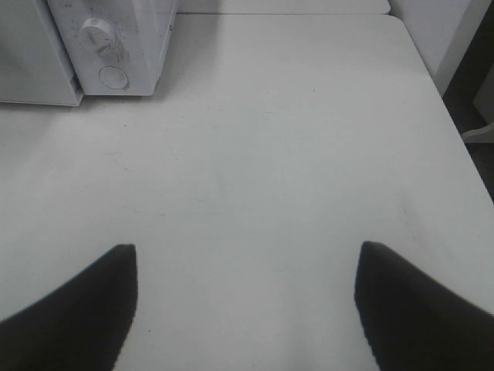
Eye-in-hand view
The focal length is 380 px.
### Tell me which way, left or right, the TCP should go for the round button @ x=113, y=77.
left

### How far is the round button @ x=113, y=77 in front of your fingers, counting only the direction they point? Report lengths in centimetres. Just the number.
40.8

